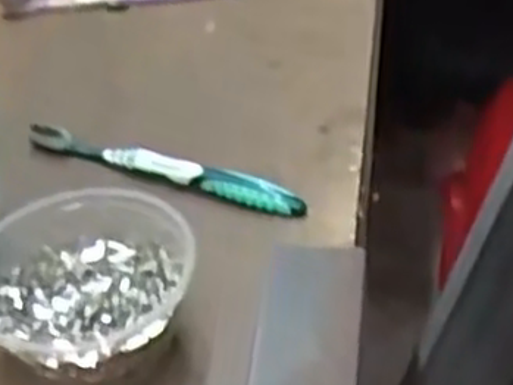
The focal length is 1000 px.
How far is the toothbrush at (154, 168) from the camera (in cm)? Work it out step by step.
Edges: (29, 128), (306, 208)
Physical span across the view ≈ 16.6 cm
Apparent span = sqrt((306 - 29)^2 + (208 - 128)^2) = 288 px
Depth = focal length * physical span / apparent span = 1000 * 16.6 / 288 = 57.6 cm
